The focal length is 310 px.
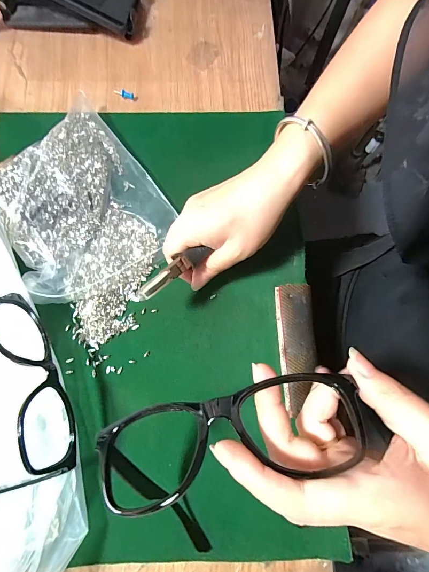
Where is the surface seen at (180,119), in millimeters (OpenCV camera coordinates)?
(-38, -181, 349)

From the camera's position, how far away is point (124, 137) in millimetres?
339

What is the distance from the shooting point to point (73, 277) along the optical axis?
28.7cm

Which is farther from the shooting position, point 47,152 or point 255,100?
point 255,100

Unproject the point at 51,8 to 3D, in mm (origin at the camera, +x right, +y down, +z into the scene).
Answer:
(-189, -319, 369)

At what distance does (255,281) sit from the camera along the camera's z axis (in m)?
0.299

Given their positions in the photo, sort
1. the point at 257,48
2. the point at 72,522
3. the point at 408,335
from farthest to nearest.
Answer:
the point at 257,48 → the point at 408,335 → the point at 72,522

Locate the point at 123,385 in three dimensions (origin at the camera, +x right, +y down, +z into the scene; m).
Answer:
(-0.080, 0.088, 0.266)

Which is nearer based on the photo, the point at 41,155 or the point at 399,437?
the point at 399,437

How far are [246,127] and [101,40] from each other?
20.3 centimetres

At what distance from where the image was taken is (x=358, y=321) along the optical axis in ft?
1.262

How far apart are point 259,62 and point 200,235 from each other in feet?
0.877

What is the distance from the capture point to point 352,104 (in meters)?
0.254

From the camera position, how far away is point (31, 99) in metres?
0.352

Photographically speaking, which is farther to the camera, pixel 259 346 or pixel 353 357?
pixel 259 346

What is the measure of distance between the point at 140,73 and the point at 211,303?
0.924 feet

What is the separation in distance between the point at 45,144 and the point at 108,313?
7.08 inches

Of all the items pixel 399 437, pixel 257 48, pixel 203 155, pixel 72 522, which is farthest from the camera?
pixel 257 48

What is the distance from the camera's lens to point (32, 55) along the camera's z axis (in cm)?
36.2

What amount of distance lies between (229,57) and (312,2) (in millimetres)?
1086

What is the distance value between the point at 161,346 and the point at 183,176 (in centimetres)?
17.9

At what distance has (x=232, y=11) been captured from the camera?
1.305 ft

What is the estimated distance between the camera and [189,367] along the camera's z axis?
0.907ft
